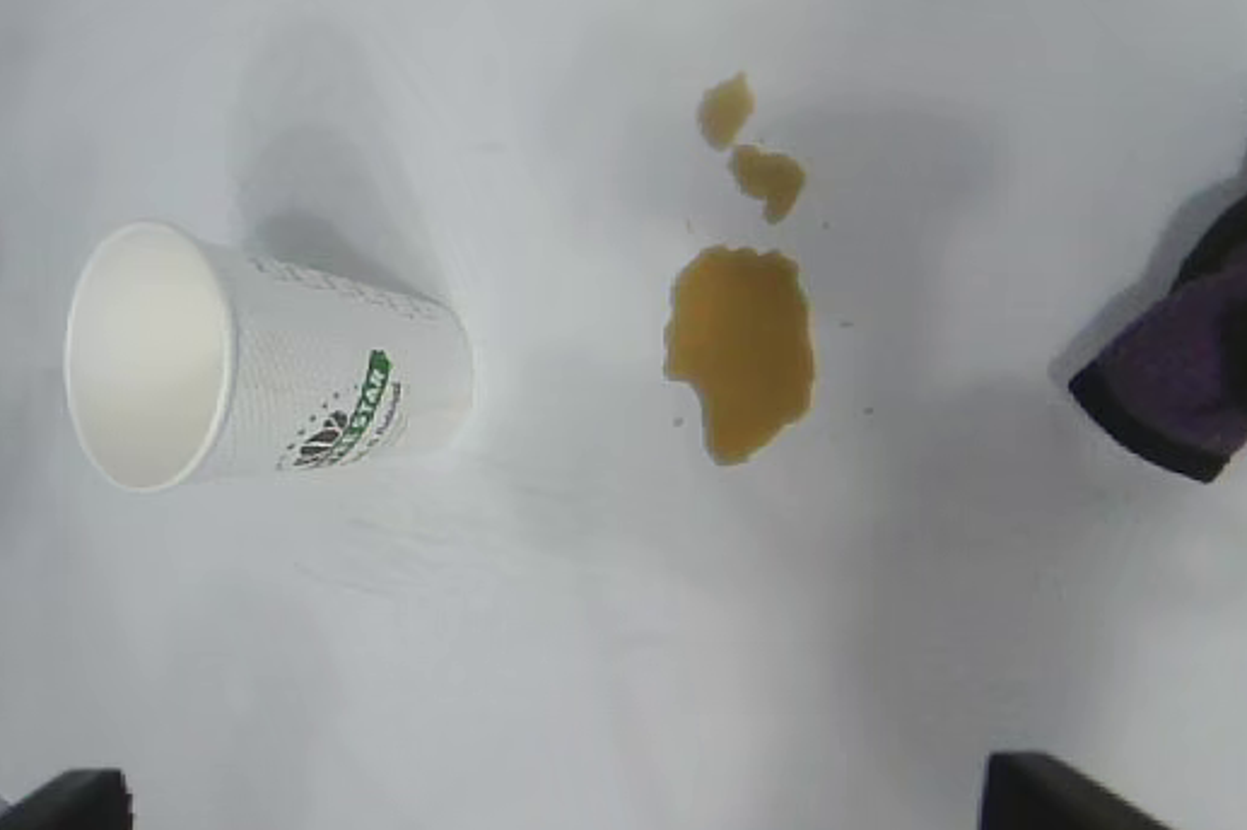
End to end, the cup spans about 0.129 meters.
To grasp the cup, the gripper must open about 0.065 meters.
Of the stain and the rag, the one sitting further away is the stain.
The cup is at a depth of 0.335 meters.
